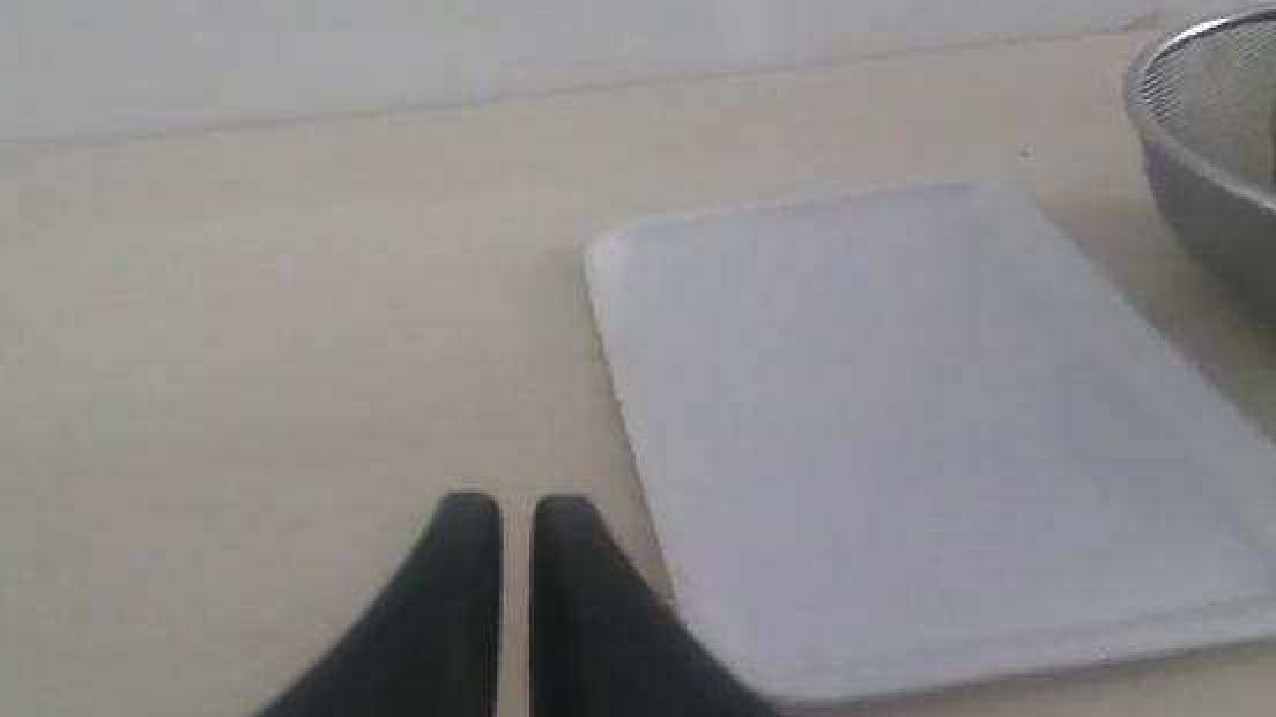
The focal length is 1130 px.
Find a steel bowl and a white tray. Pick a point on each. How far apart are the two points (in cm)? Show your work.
Steel bowl: at (1200, 86), depth ≈ 43.0 cm
White tray: at (935, 468), depth ≈ 37.5 cm
Gap across the image ≈ 17.9 cm
Depth gap = 43.0 − 37.5 = 5.5 cm
Total distance = √(gap across the image² + depth gap²) = √(17.9² + 5.5²) = 18.7 cm
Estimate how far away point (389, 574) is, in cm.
36.1
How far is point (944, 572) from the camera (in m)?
0.339
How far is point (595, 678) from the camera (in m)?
0.077
